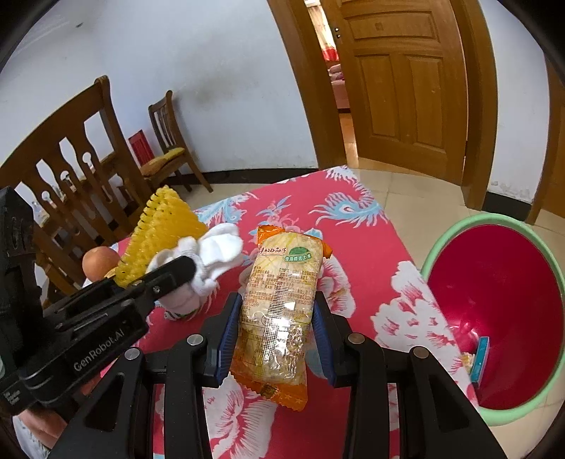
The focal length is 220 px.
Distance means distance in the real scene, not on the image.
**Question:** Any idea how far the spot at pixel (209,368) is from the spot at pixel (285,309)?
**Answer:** That's roughly 2.0 inches.

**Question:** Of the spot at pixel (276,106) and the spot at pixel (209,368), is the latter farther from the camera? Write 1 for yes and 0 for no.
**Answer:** 0

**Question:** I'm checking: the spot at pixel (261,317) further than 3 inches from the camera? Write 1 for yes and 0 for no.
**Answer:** 1

